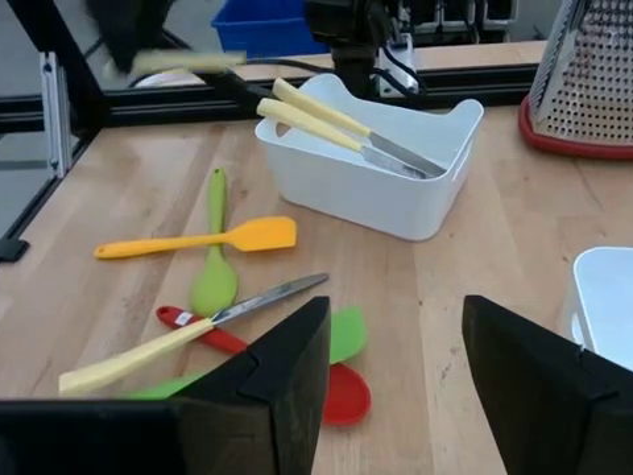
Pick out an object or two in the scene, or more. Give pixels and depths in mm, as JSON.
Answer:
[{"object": "red spoon", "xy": [347, 396], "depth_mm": 297}]

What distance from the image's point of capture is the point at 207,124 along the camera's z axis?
0.601m

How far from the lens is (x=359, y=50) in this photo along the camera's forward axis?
50.0 cm

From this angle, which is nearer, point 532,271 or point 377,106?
point 532,271

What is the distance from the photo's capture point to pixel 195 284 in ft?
1.314

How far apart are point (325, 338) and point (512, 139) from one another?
1.571 feet

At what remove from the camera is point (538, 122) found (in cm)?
44.8

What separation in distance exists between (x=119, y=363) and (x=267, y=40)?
6.294ft

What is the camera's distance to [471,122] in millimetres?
400

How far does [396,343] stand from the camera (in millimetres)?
332

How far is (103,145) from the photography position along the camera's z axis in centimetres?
60.1

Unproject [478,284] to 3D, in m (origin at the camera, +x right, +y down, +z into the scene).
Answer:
(0.139, 0.041, 0.357)

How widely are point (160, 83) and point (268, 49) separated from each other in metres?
1.459

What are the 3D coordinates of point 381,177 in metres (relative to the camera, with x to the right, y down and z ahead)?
(0.056, -0.051, 0.359)

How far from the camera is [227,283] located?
1.291ft

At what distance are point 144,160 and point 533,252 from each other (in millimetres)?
469

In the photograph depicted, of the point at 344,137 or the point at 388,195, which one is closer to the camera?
the point at 388,195

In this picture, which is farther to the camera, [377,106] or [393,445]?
[377,106]
